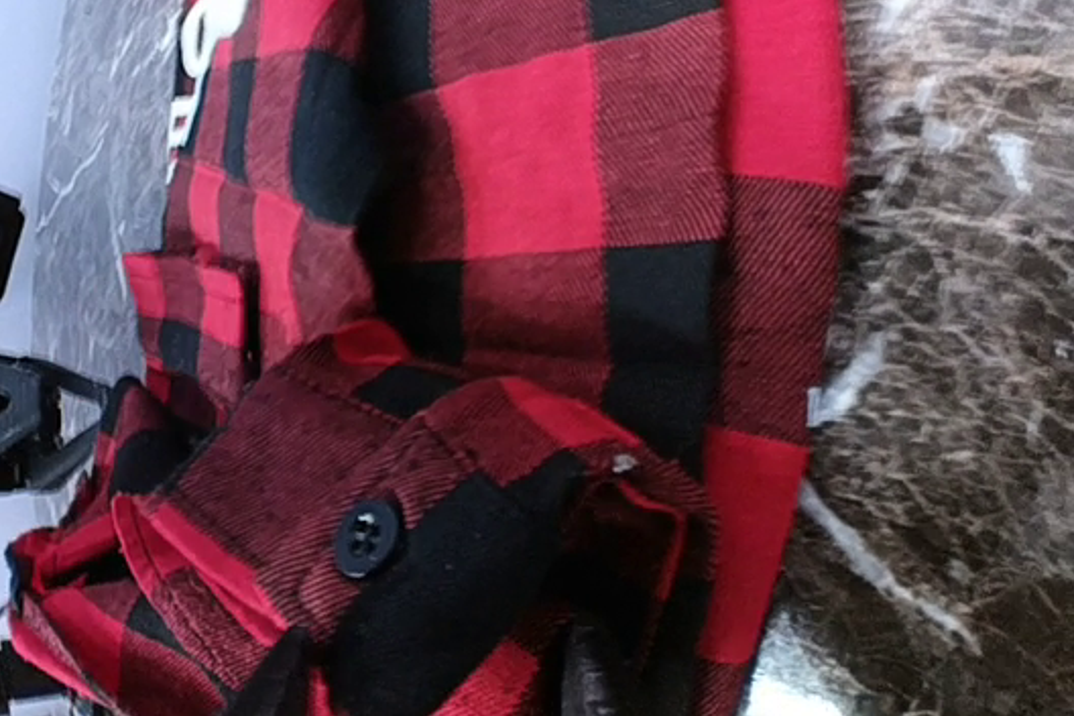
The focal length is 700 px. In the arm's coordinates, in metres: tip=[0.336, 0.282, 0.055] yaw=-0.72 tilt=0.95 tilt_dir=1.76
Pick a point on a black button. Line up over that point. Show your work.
Black button: pixel (367, 535)
Where the gripper would land: (439, 655)
Error right in the image ≈ -0.007 m
Error up in the image ≈ 0.019 m
Image right, in the arm's axes = (cos(yaw), sin(yaw)) = (cos(-0.72), sin(-0.72)) = (0.752, -0.659)
Image up, in the arm's axes = (-sin(yaw), cos(yaw)) = (0.659, 0.752)
Move = error right × image right + error up × image up = -0.007 × (0.752, -0.659) + 0.019 × (0.659, 0.752) = (0.007, 0.019) m
Target = tip + move = (0.336, 0.282) + (0.007, 0.019) = (0.343, 0.301) m
Distance to move = √(0.007² + 0.019²) = 0.02025 m
Lined up already (within 0.02 m)? 0.02025 ≥ 0.02, so no
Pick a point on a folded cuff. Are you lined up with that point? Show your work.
Folded cuff: pixel (476, 505)
Where the gripper would land: (439, 655)
Error right in the image ≈ 0.005 m
Error up in the image ≈ 0.024 m
Image right, in the arm's axes = (cos(yaw), sin(yaw)) = (cos(-0.72), sin(-0.72)) = (0.752, -0.659)
Image up, in the arm's axes = (-sin(yaw), cos(yaw)) = (0.659, 0.752)
Move = error right × image right + error up × image up = 0.005 × (0.752, -0.659) + 0.024 × (0.659, 0.752) = (0.020, 0.015) m
Target = tip + move = (0.336, 0.282) + (0.020, 0.015) = (0.356, 0.297) m
Distance to move = √(0.020² + 0.015²) = 0.025 m
Lined up (within 0.02 m)? 0.025 ≥ 0.02, so no
